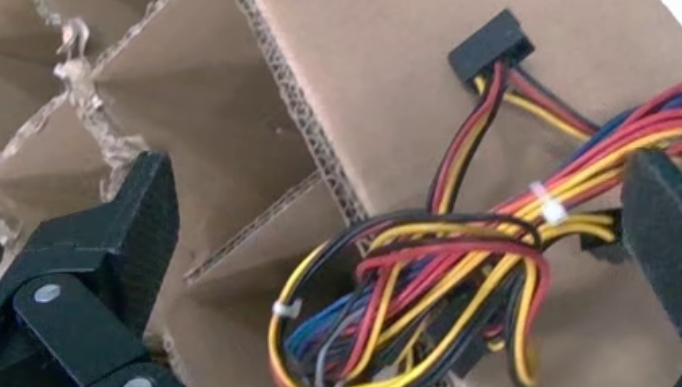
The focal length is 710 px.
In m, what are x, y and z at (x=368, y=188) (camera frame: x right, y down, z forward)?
(0.008, -0.002, 0.202)

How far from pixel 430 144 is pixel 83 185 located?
0.673ft

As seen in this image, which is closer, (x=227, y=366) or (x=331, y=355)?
(x=331, y=355)

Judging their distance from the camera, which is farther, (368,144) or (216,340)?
(216,340)

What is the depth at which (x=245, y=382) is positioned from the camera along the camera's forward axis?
25.8 centimetres

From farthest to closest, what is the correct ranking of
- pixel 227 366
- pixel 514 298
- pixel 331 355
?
pixel 227 366 > pixel 331 355 > pixel 514 298

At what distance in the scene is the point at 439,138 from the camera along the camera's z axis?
20.6cm

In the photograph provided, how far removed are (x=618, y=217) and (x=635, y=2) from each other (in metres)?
0.085

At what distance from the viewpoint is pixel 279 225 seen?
0.244 metres

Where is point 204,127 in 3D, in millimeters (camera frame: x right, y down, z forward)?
(-61, -31, 319)

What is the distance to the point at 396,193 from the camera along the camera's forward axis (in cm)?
20.1

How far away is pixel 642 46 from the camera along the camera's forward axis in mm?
211

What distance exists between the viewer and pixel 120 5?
32.5cm

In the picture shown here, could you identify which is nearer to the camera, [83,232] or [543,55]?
[83,232]

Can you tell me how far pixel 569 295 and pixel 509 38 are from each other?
0.242 feet

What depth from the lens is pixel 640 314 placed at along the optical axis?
18.2 centimetres

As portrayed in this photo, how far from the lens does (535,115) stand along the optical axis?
0.200m

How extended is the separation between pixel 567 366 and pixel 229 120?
203 millimetres

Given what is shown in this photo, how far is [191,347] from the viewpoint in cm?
25.0

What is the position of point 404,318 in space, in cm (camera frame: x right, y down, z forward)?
(1.5, 3.0, 17.4)

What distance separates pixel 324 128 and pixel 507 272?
0.256ft

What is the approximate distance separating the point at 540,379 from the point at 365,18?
118 millimetres

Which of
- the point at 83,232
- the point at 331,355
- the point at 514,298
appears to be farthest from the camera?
the point at 331,355
